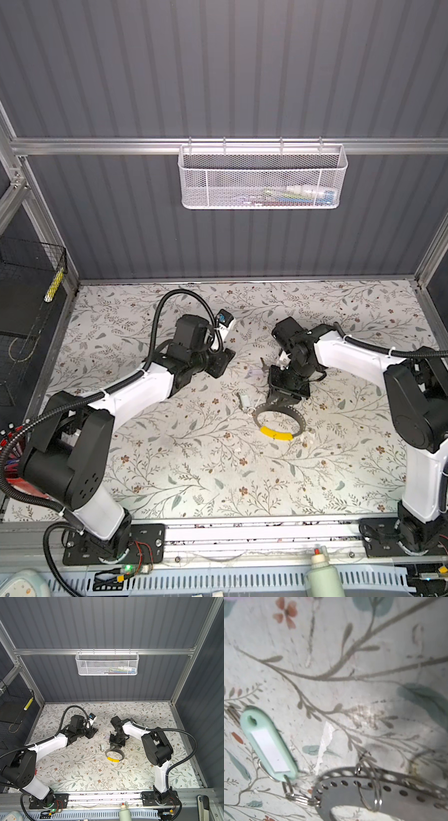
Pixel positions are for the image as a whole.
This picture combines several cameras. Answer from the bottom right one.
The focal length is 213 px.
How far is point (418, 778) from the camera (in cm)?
9.9
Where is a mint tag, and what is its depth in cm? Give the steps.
Location: (269, 744)
Edges: (246, 706), (290, 783)
Apparent span = √((290 − 246)² + (783 − 706)²) = 89 px
Actual span ≈ 5.1 cm
Depth = focal length × actual span ÷ apparent span = 213 × 5.1 ÷ 89 = 12.2 cm
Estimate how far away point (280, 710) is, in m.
0.109
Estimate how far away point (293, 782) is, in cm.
14.4
